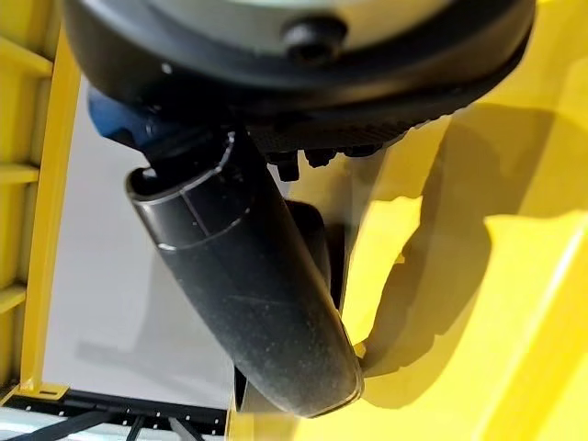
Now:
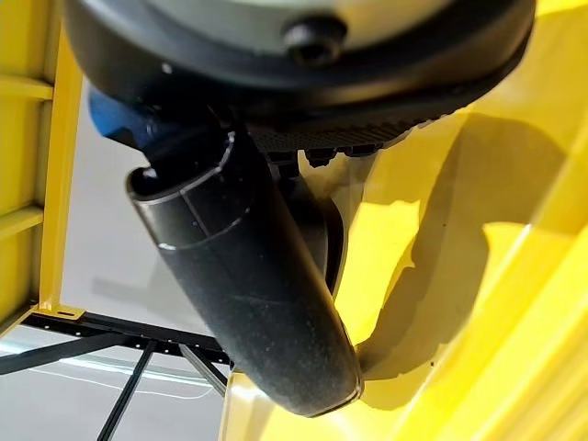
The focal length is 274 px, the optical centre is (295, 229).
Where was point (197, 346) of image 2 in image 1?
[187, 419]
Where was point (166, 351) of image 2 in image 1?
[155, 426]
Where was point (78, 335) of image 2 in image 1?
[61, 415]
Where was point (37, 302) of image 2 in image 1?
[18, 382]
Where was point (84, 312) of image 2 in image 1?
[68, 389]
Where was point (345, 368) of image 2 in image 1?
on the gripper
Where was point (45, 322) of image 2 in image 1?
[27, 403]
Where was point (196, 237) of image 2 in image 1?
on the gripper
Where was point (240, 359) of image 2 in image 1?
on the gripper
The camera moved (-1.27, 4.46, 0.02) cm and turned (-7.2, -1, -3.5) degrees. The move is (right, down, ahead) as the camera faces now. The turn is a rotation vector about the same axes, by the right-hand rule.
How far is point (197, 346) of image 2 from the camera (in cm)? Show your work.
In image 1: (187, 419)
Lens distortion: small
With the camera's turn undone = (187, 419) rotated by (7.2, 1, 3.5) degrees = (191, 365)
Parallax in y = 365 - 346 = 19 px
Pixels from centre = 365 - 229 = 136 px
Depth = (focal length · move down - pixels from centre · move ahead) / parallax = (274 · 4.46 - 136 · 0.02) / 19 = (1222.04 - 2.72) / 19 = 1219.32 / 19 = 64.2 cm
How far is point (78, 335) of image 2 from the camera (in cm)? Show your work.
In image 1: (61, 415)
Lens distortion: too large to triangulate
Estimated depth ≈ 57.2 cm
